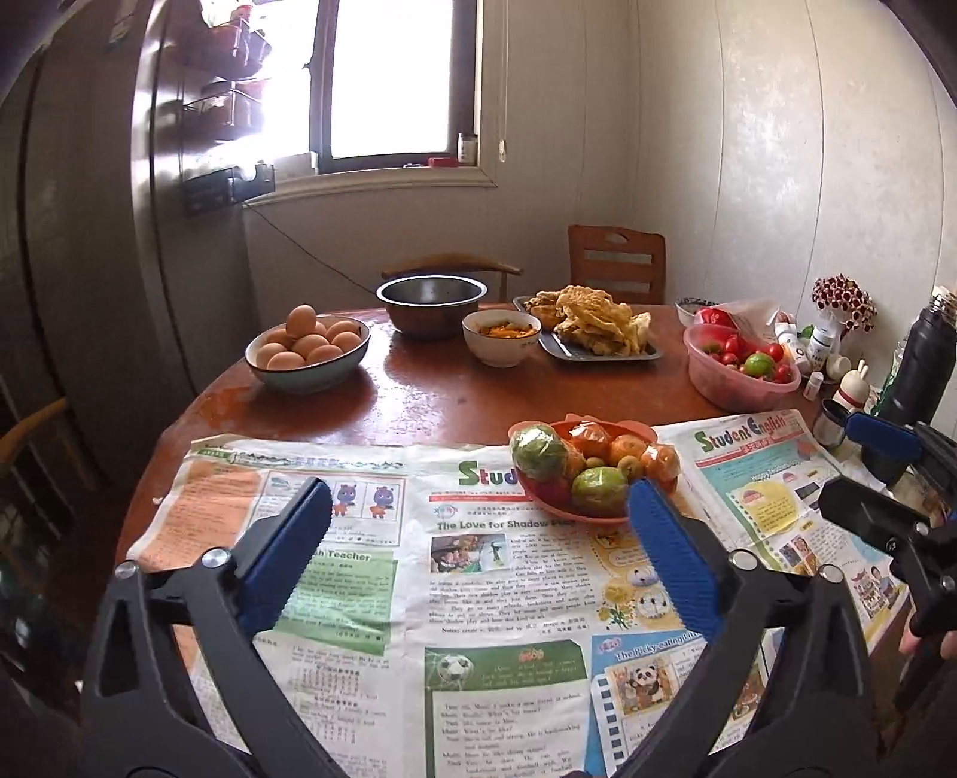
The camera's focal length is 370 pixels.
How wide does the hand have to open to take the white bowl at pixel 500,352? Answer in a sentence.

Side to side, the width of the white bowl at pixel 500,352 is about 10.1 cm.

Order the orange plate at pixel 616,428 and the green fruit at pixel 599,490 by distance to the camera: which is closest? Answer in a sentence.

Comparing the orange plate at pixel 616,428 and the green fruit at pixel 599,490, the smaller distance from the camera belongs to the green fruit.

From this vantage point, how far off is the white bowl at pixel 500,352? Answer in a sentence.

Relative to the camera, the white bowl at pixel 500,352 sits at a depth of 50.2 cm.

